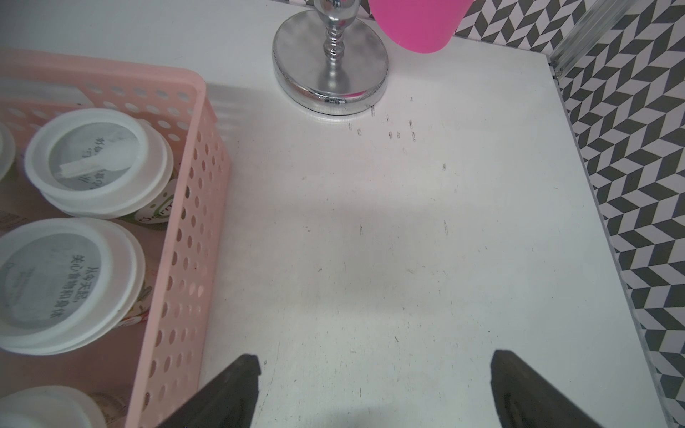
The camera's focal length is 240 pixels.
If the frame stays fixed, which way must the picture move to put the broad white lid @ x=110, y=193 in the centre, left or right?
right
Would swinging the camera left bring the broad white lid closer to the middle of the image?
yes
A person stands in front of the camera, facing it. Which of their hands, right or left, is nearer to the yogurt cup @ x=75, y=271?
right
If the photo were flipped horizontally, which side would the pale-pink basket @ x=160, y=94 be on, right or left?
right
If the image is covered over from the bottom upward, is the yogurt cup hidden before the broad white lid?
yes
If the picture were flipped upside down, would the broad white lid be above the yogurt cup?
no
